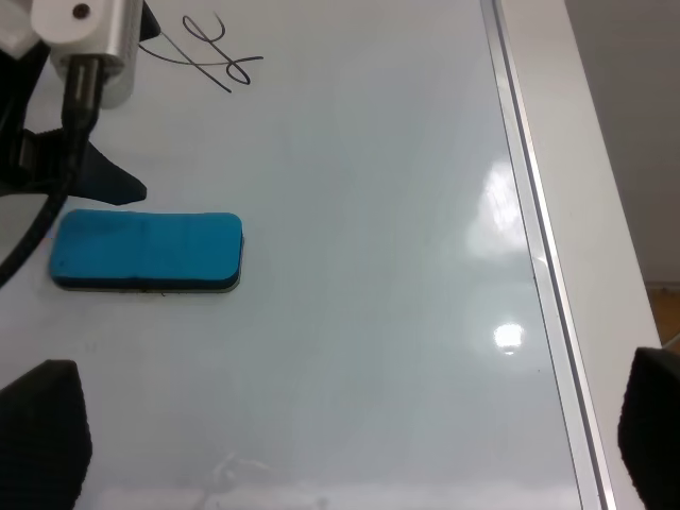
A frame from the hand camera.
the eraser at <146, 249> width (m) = 0.047
